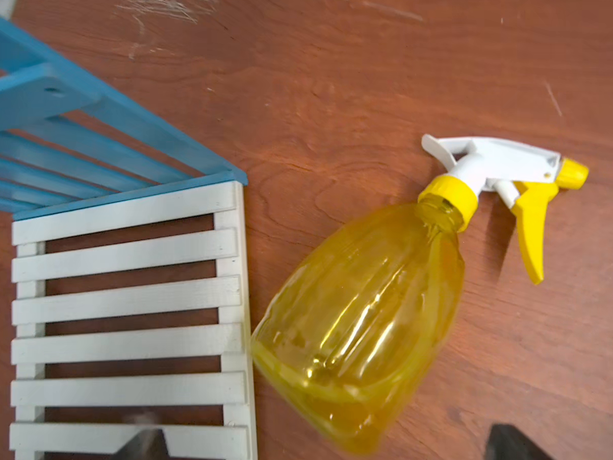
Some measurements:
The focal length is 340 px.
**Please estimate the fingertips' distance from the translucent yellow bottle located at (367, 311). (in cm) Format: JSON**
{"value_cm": 7.3}

